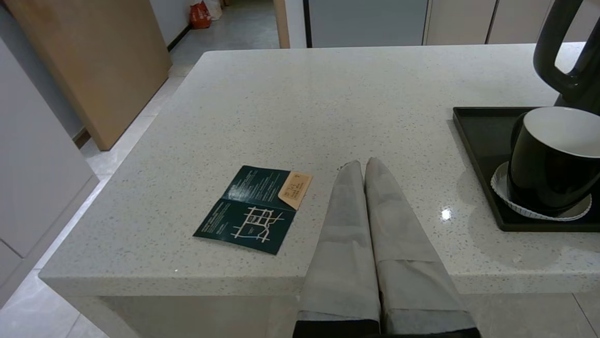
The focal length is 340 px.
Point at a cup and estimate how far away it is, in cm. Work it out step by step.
Position in the image: (567, 142)
Opposite edges: (544, 214), (579, 109)
Apparent size = √((579 − 544)² + (214 − 109)²) = 111 px
Real size ≈ 11.6 cm
Distance from the camera = focal length × real size ÷ apparent size = 340 × 11.6 ÷ 111 = 35.5 cm
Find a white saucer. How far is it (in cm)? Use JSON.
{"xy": [576, 212], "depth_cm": 35.8}
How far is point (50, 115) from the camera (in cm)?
124.2
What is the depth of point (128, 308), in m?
0.385
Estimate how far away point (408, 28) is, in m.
1.709
